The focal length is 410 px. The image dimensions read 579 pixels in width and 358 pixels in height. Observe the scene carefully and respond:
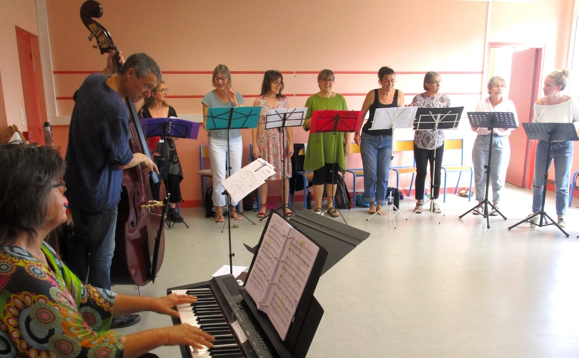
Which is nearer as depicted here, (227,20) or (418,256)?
(418,256)

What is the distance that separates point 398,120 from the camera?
13.2 ft

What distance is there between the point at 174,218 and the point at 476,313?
313 centimetres

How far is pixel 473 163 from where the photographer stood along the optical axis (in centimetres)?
470

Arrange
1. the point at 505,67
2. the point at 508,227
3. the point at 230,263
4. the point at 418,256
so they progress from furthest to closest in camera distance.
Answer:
the point at 505,67 → the point at 508,227 → the point at 418,256 → the point at 230,263

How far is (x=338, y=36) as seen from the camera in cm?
514

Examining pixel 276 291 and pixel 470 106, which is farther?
pixel 470 106

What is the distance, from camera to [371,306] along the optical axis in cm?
257

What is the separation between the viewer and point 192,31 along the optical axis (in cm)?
480

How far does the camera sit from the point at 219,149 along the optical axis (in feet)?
14.1

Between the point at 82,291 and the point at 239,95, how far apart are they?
341 centimetres

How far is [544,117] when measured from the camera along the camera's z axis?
4.14 m

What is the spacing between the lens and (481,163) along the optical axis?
15.2 ft

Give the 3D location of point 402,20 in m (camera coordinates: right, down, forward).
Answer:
(1.46, -2.05, 5.25)

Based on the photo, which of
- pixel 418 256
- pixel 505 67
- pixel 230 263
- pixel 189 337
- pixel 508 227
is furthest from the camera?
pixel 505 67

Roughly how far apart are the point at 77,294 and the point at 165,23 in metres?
4.21

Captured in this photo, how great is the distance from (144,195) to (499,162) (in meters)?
3.89

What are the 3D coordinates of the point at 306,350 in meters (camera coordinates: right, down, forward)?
(0.04, 0.43, 1.01)

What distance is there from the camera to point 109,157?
195 cm

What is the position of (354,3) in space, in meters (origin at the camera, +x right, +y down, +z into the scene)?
(0.82, -2.22, 5.11)

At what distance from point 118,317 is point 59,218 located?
154 centimetres

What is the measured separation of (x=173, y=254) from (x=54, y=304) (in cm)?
262

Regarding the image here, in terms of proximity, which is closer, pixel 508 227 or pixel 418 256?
pixel 418 256
